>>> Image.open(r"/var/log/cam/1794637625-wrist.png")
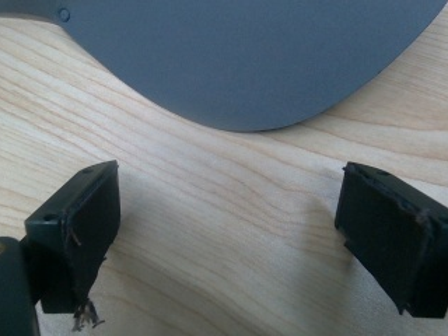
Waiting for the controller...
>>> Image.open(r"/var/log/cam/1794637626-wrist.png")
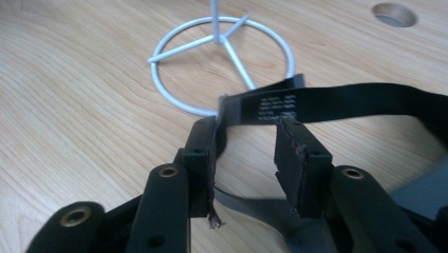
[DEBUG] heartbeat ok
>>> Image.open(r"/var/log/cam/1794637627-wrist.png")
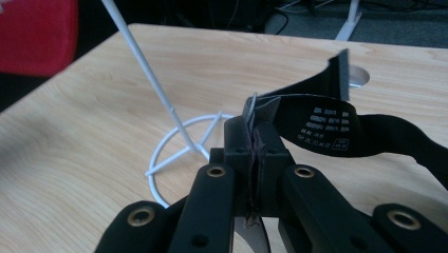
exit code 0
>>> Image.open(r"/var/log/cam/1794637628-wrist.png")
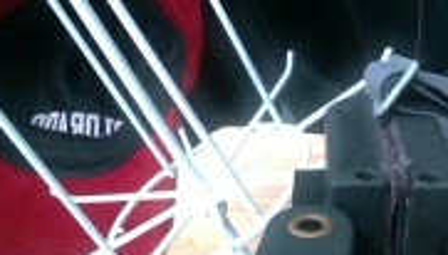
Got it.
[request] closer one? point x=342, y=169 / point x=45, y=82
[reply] point x=342, y=169
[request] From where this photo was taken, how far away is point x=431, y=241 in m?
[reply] 0.077
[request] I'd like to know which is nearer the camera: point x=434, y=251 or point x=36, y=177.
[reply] point x=434, y=251
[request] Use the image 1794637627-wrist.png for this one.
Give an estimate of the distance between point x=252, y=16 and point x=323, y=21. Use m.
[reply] 0.492
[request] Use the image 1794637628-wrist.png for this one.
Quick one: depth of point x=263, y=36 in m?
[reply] 1.541
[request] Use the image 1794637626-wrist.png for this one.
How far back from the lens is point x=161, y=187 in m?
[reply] 0.064
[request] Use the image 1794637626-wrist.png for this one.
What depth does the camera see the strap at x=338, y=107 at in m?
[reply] 0.192
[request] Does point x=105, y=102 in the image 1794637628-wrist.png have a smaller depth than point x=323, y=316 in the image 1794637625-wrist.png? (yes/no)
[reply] no
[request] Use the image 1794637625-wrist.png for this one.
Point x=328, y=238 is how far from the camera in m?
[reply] 0.106
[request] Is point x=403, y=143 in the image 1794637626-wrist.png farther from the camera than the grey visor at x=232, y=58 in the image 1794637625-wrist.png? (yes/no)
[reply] yes
